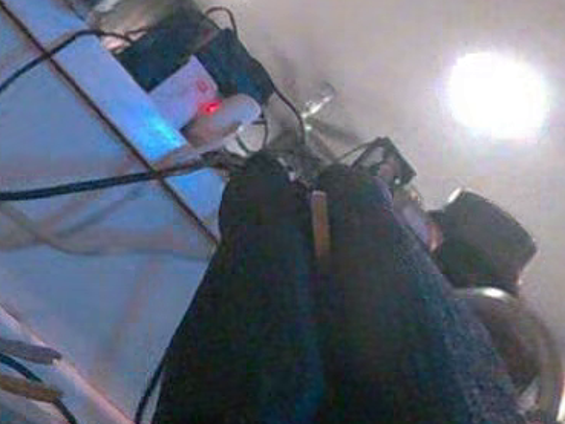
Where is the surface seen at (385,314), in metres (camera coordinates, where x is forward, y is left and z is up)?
(0.067, -0.011, -0.011)

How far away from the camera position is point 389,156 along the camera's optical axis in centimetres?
85.0

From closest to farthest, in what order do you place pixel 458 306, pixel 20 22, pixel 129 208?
pixel 458 306 < pixel 20 22 < pixel 129 208

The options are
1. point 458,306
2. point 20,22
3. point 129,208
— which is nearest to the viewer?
point 458,306

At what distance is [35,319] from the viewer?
0.504m

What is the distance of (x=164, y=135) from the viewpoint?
0.491m

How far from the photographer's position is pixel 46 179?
1.555 feet

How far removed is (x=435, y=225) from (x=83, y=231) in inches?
17.73

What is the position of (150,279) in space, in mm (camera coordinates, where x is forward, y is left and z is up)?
(533, 113, -58)

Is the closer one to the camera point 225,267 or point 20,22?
point 225,267

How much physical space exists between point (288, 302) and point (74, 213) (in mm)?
457

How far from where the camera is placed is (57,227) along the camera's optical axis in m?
0.490

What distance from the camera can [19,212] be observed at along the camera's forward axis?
0.474 meters

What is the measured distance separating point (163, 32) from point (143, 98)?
0.326 ft

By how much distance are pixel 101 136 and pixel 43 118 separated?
0.157ft

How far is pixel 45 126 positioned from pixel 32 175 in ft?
0.129

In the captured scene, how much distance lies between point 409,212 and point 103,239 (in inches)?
14.79

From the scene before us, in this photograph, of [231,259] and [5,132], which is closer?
[231,259]

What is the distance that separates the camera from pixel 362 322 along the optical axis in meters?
0.067

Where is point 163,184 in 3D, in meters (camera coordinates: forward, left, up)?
(0.517, 0.101, 0.023)

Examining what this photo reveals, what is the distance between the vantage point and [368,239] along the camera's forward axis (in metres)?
0.077

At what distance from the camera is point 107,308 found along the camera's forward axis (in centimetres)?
52.3

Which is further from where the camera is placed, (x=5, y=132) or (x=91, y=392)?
(x=91, y=392)
